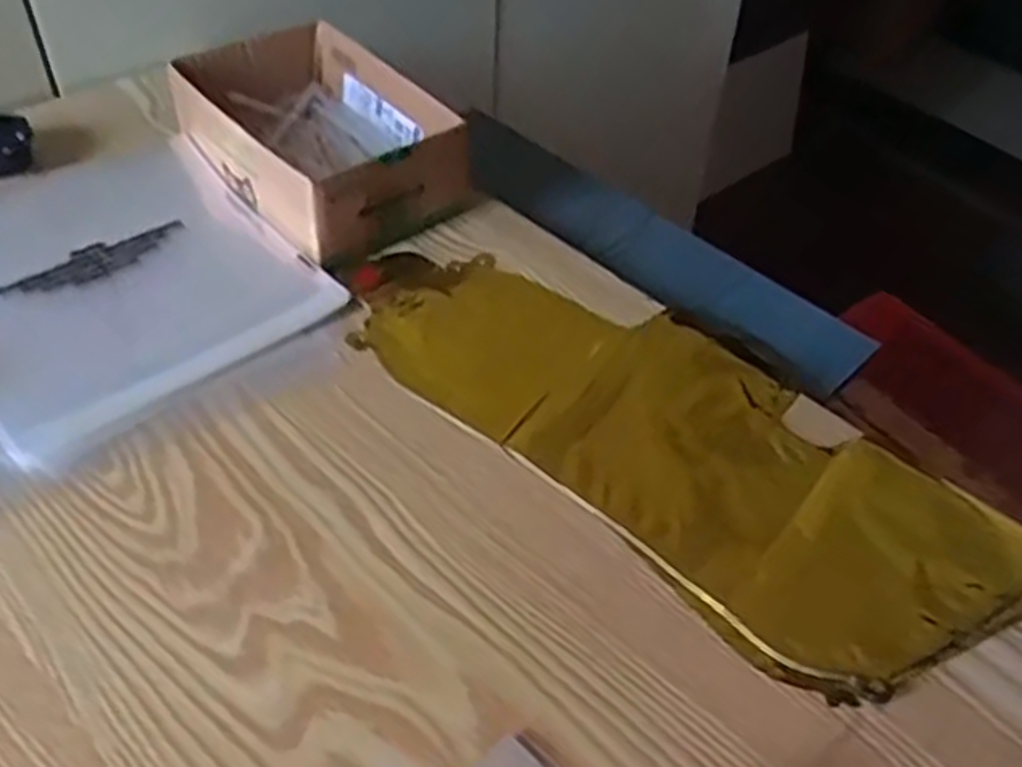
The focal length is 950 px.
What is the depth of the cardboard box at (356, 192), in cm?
66.9
